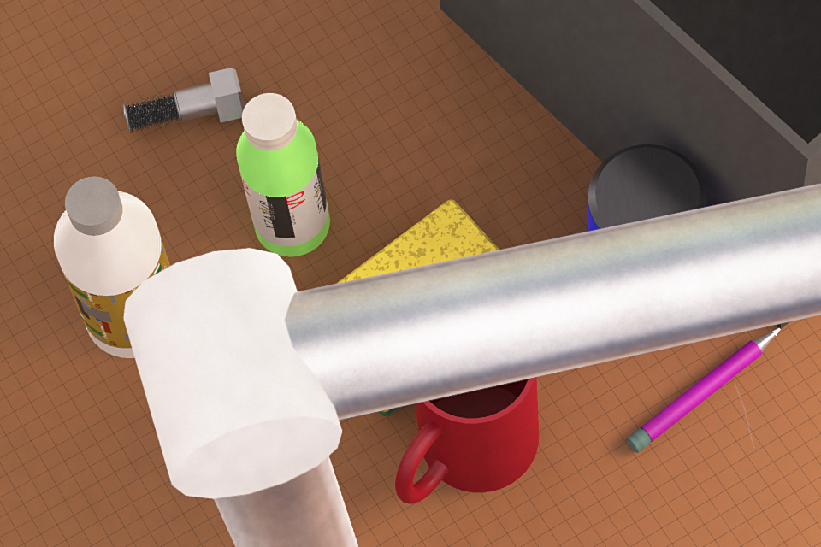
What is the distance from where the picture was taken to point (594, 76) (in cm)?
157.3

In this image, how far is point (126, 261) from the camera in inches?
59.91

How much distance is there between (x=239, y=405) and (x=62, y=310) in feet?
2.562

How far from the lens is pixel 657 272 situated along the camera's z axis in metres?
0.918

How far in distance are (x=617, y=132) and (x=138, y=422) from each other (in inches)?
12.95

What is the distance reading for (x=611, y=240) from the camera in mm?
925

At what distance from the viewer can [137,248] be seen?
4.998 feet

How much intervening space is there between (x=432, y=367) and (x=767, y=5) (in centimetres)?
84.3

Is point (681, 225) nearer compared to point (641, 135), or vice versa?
point (681, 225)

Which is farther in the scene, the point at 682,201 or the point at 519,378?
the point at 682,201

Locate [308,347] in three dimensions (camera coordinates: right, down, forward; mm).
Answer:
(-33, 24, 892)

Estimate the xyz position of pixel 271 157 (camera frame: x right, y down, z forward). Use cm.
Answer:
(-7.8, -6.5, 154.3)

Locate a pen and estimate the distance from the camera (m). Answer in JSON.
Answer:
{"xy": [699, 392], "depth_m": 1.581}

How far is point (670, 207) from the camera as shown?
59.37 inches

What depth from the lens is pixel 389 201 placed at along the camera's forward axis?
165.6cm

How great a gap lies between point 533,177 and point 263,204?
17.6 centimetres

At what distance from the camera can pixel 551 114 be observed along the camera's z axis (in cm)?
167.5

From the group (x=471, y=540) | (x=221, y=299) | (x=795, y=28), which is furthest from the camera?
(x=795, y=28)
